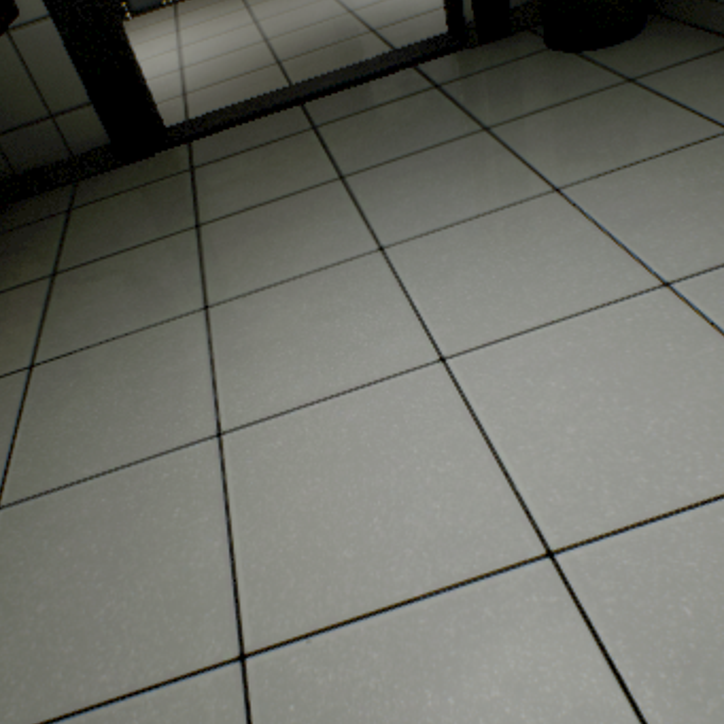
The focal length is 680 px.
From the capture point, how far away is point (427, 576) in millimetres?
1093

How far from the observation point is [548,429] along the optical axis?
1258mm

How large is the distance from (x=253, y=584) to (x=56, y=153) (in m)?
2.26

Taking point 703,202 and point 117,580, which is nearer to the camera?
point 117,580

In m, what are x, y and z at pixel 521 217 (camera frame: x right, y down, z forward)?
(0.41, -0.38, 1.80)

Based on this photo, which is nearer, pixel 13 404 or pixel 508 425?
pixel 508 425

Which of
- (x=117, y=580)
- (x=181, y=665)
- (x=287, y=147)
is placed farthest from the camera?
(x=287, y=147)

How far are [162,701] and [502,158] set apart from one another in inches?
66.9

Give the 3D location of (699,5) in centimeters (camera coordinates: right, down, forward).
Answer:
(116, -124, 240)

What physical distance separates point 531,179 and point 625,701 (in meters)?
1.41

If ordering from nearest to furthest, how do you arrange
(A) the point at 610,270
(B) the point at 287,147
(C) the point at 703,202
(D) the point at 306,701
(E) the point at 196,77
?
1. (D) the point at 306,701
2. (A) the point at 610,270
3. (C) the point at 703,202
4. (B) the point at 287,147
5. (E) the point at 196,77

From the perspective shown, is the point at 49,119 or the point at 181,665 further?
the point at 49,119

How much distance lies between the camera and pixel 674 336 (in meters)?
1.36

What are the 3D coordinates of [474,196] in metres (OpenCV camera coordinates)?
(0.31, -0.47, 1.94)

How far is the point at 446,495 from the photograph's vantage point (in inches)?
47.2

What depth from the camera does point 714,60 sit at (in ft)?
7.32

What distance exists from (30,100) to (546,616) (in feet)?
8.54

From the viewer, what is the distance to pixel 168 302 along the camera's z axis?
74.1 inches

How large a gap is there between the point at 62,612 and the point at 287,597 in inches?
16.4

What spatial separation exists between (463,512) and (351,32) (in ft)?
9.88

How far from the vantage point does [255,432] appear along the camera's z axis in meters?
1.42

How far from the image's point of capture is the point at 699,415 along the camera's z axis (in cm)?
121

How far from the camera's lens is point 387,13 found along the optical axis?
3555mm
